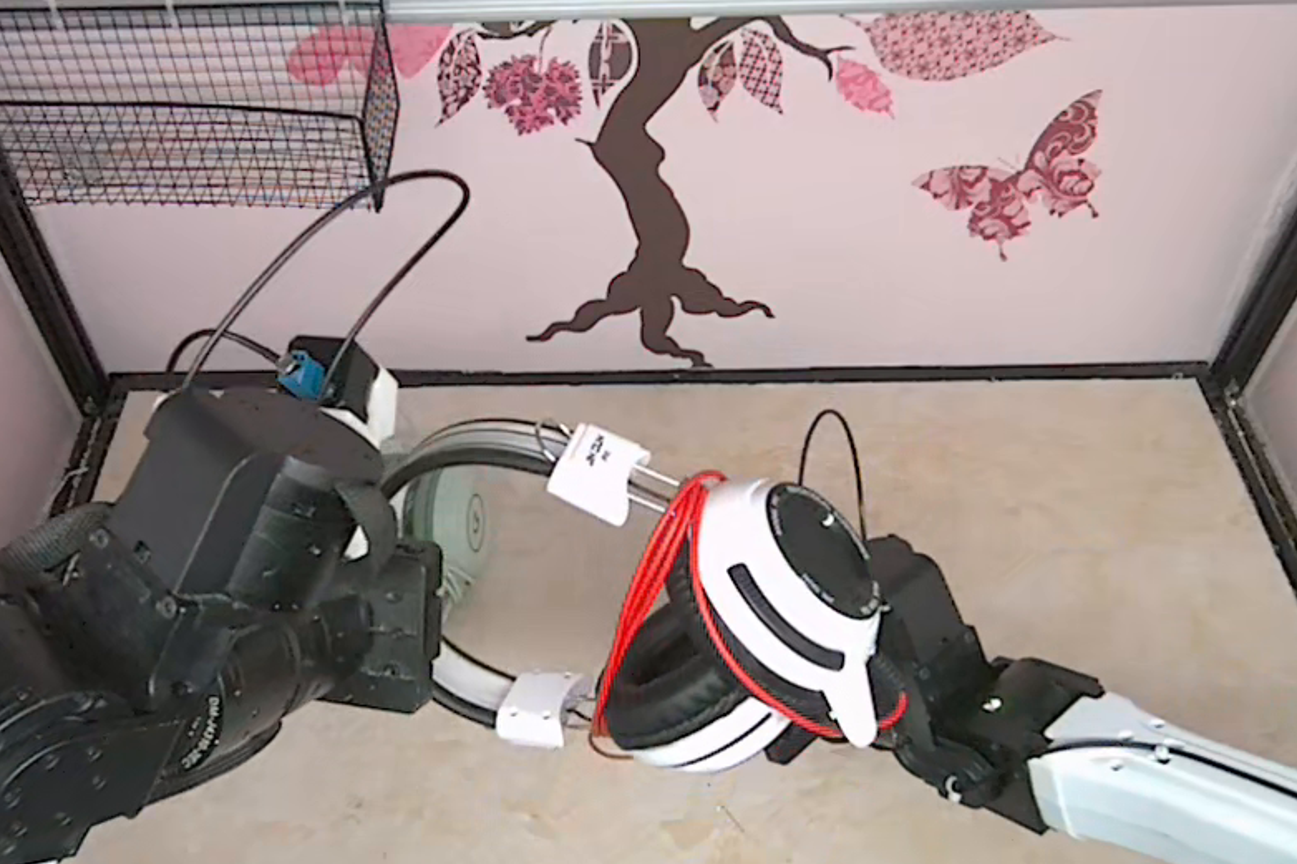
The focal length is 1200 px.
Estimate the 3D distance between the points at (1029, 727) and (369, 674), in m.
0.34
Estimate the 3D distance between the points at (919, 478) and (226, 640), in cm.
89.2
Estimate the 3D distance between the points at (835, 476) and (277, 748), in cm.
77.6
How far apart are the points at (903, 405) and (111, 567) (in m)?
0.97
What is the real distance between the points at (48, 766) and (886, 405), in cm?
100.4
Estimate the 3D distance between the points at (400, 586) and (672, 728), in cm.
12.6
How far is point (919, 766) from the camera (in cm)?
64.9
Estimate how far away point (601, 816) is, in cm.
93.6
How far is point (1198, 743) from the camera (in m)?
0.56
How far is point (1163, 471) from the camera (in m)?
1.16
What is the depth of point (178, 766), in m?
0.39
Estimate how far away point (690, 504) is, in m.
0.49
